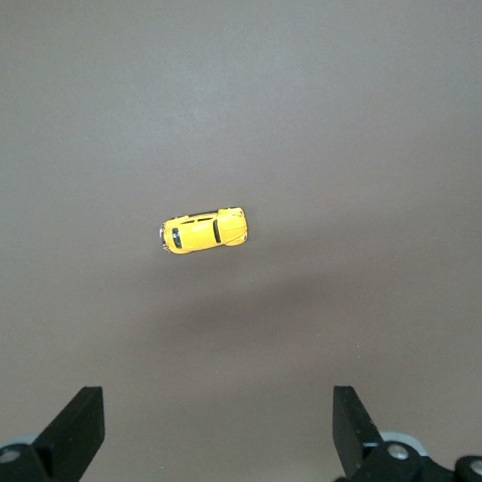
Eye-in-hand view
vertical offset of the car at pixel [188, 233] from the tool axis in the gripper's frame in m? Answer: up by 0.049 m
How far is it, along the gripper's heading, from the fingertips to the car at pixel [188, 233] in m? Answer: roughly 0.312 m
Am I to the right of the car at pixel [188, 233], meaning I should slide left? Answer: yes
